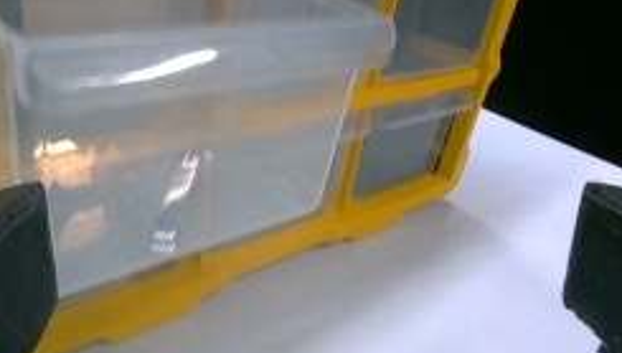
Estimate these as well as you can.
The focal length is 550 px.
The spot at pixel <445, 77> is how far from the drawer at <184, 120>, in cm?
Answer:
28.0 centimetres
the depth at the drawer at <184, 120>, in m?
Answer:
0.162 metres
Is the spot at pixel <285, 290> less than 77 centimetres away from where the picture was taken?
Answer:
yes
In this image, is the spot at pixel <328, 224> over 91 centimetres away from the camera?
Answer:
no
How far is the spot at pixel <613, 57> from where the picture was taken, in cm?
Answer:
119.4 centimetres
